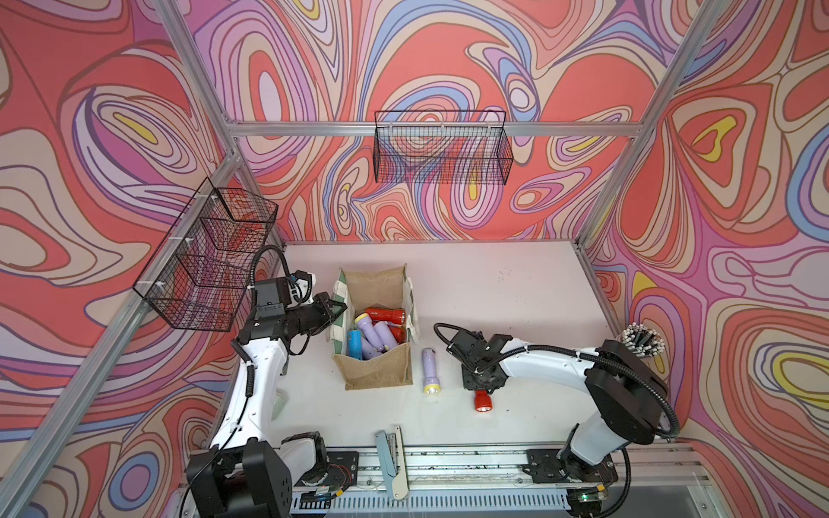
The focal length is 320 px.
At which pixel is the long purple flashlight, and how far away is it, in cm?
(380, 332), 88.6 cm
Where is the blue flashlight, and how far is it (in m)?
(354, 342), 0.856 m
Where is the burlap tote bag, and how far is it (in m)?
(373, 339), 0.897 m
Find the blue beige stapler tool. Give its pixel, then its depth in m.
(391, 445), 0.762 m
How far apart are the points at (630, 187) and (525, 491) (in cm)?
92.0
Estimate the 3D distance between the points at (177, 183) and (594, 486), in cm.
120.3
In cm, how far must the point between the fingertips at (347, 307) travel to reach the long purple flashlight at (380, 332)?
14.2
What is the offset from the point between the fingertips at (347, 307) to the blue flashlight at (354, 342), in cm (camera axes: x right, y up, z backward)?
0.6, -10.1, -6.1
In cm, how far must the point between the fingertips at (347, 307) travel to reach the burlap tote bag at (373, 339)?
15.2
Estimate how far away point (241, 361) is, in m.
0.51
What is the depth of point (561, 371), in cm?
51.4
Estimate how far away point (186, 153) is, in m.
0.77
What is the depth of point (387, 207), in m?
1.14
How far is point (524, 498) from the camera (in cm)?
71.6
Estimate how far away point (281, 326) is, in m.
0.56
